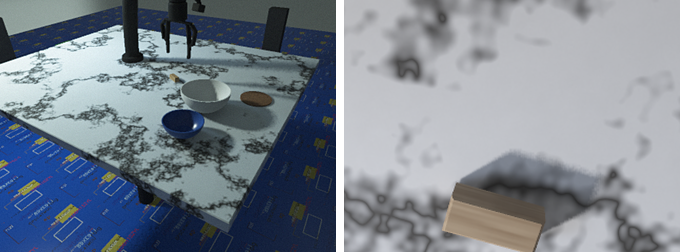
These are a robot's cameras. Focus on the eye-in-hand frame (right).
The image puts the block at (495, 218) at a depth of 21 centimetres.
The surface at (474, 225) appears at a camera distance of 21 centimetres.
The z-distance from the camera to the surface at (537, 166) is 22 centimetres.
